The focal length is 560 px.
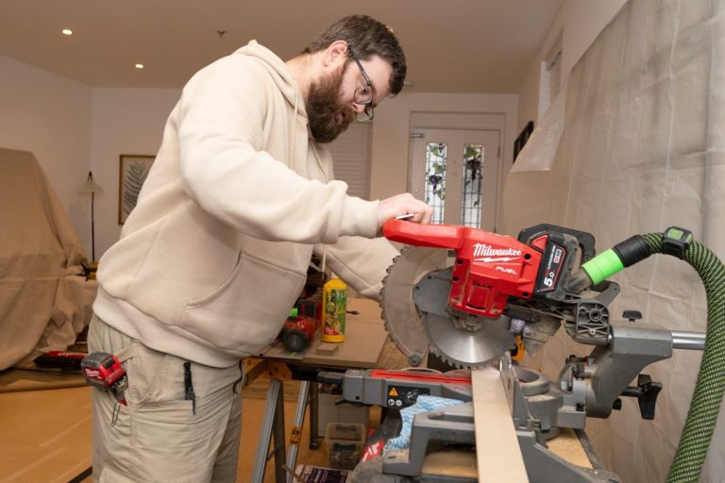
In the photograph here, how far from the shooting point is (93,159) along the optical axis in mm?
6391

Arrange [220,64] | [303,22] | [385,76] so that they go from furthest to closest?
[303,22], [385,76], [220,64]

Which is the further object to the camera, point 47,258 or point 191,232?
point 47,258

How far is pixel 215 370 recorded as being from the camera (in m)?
1.31

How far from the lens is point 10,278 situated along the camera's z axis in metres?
4.24

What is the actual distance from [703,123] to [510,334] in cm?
56

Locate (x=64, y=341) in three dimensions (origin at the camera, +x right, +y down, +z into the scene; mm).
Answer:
(-2350, 786, 4453)

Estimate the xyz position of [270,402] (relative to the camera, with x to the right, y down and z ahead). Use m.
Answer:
(-0.33, 0.57, 2.02)

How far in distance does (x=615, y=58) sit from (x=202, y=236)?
1.39 metres

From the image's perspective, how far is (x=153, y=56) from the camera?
4992 millimetres

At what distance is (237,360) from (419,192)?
4.89 metres

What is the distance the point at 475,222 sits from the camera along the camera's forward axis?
612cm

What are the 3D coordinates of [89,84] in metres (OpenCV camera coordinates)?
(-3.00, -1.72, 6.19)

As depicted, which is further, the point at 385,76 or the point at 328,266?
the point at 328,266

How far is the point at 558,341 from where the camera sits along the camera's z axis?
7.09 feet

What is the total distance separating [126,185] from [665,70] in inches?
239

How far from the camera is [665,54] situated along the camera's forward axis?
1.33 m

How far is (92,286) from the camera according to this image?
466 cm

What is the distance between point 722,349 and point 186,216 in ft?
3.20

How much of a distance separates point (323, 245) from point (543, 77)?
3.20 meters

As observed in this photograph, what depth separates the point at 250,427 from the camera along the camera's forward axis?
3227 millimetres

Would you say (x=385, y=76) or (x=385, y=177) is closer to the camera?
(x=385, y=76)

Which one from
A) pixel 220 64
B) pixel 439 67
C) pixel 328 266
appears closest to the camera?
pixel 220 64
